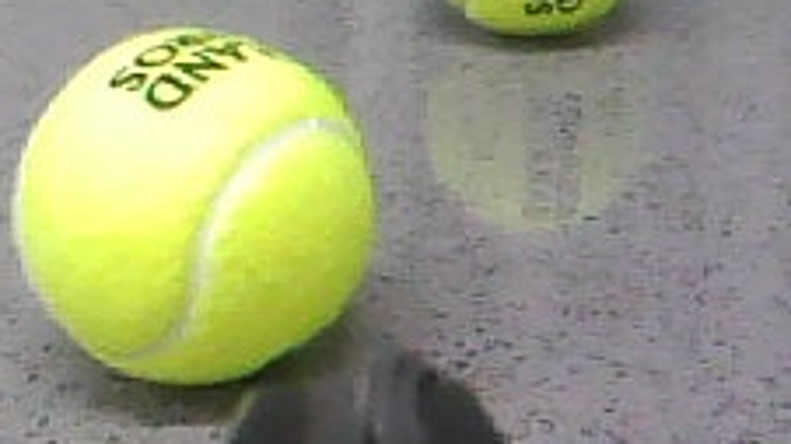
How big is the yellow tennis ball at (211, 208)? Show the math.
True span ~ 6.8 cm
Edges: (12, 208), (376, 208)
Span in pixels = 376 - 12 = 364 px
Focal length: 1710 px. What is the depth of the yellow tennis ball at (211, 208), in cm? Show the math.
Distance from the camera = focal length * true span / span in pixels = 1710 * 6.8 / 364 = 31.9 cm
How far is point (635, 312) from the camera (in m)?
0.357
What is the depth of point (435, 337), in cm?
35.1
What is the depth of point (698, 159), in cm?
43.4
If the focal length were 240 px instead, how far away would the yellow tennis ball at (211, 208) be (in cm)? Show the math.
Distance from the camera = focal length * true span / span in pixels = 240 * 6.8 / 364 = 4.5 cm
